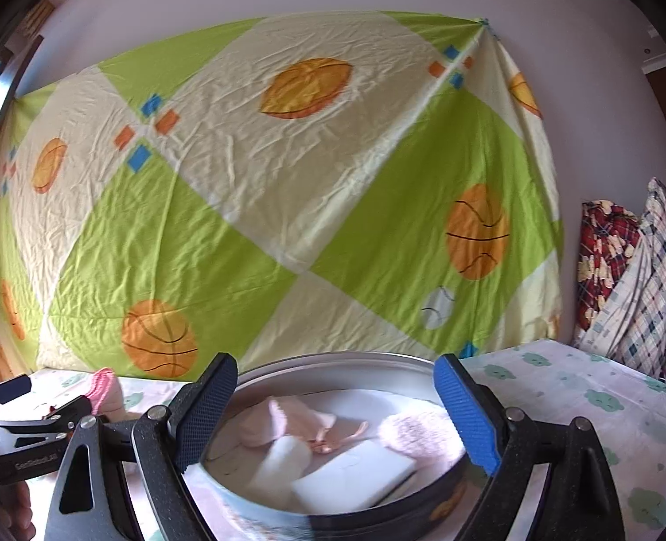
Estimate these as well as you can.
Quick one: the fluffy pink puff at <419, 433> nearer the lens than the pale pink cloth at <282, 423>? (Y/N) Y.
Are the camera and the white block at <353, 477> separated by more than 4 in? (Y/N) Y.
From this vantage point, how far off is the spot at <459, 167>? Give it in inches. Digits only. 16.1
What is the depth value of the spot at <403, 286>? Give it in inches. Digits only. 16.5
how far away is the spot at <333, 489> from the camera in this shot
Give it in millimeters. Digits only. 150
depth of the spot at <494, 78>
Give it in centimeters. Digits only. 39.2
